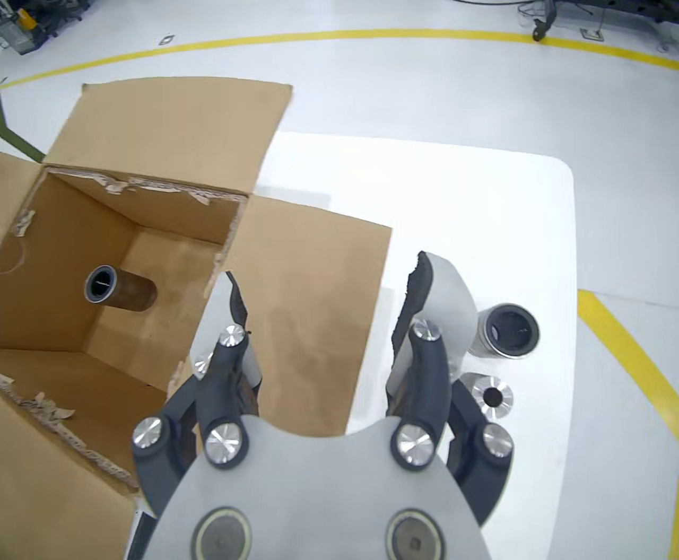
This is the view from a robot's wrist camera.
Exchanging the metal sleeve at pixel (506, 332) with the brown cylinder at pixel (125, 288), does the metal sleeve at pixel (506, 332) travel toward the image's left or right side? left
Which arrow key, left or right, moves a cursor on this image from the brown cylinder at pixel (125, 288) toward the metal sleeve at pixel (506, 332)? right
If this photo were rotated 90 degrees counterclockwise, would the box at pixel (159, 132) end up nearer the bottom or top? bottom
